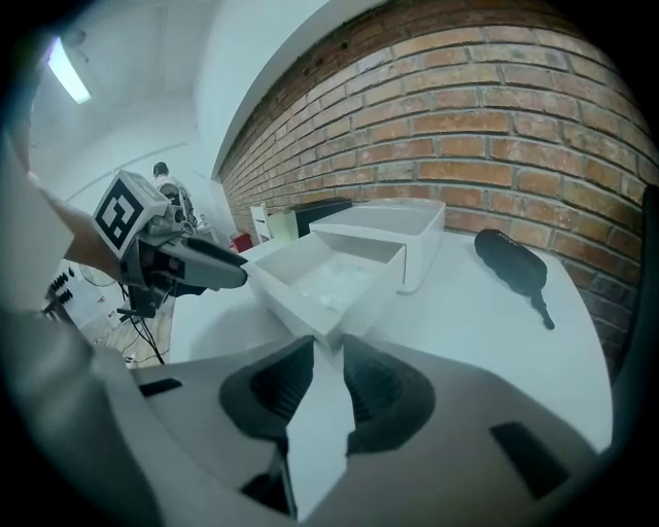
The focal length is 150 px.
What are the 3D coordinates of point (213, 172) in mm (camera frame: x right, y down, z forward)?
(-1492, -1130, 1543)

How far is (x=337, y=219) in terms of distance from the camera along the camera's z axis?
26.3 centimetres

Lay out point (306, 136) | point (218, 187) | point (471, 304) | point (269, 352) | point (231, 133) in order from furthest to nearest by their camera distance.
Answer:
point (218, 187) → point (231, 133) → point (306, 136) → point (471, 304) → point (269, 352)

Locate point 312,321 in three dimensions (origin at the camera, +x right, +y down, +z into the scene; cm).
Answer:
(-1.4, 4.5, 11.0)

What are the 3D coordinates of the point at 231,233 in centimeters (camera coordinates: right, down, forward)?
(-159.8, -44.9, 222.4)

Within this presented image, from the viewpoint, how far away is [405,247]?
169 millimetres

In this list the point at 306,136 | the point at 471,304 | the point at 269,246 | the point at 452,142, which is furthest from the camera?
the point at 306,136

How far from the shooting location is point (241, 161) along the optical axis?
1071mm

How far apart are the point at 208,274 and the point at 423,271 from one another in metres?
0.27

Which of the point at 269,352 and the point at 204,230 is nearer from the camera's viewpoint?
the point at 269,352

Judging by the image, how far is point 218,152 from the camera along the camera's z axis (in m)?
1.04

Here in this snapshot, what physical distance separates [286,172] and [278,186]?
0.14m

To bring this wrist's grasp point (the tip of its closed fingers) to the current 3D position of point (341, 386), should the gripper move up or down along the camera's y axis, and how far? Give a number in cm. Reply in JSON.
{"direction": "down", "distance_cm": 5.5}

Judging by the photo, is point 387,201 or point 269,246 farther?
point 269,246

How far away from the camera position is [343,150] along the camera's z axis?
1.507 ft

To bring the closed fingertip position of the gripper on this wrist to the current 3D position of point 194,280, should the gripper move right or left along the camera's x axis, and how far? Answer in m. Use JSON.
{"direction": "left", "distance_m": 0.138}

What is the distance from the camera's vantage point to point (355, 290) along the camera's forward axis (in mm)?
194

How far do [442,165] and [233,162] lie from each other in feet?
5.54

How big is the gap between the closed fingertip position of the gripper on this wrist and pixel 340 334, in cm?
1.5

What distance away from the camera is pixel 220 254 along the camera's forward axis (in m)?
0.19

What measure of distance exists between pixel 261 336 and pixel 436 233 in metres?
0.30

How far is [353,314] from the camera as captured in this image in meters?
0.12

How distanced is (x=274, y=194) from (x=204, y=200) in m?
1.90

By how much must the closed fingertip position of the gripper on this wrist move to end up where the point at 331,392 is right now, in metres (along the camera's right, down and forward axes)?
(0.007, 0.059, 0.003)

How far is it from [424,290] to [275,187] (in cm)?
95.6

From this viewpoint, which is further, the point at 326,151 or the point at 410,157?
the point at 326,151

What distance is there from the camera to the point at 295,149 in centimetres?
60.9
